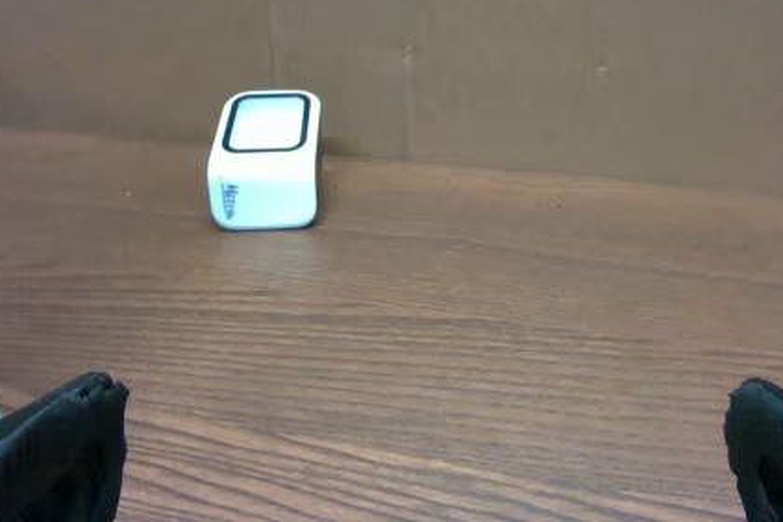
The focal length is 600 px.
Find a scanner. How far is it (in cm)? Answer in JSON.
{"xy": [265, 161], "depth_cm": 50.0}
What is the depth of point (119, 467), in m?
0.094
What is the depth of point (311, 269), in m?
0.464
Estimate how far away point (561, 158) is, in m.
0.619
